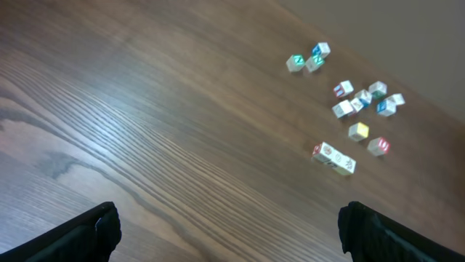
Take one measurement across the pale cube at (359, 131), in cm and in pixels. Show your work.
True size ≈ 4.7 cm
Endpoints: (349, 137), (367, 127)
Size in pixels = √((367 - 349)² + (137 - 127)²) = 21 px
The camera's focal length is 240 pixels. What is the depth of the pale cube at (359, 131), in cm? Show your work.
Depth = focal length × true size / size in pixels = 240 × 4.7 / 21 = 53.7 cm
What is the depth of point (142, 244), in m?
0.378
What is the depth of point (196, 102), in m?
0.488
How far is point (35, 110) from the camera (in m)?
0.398
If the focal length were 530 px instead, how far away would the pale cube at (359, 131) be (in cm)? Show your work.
Depth = focal length × true size / size in pixels = 530 × 4.7 / 21 = 118.6 cm
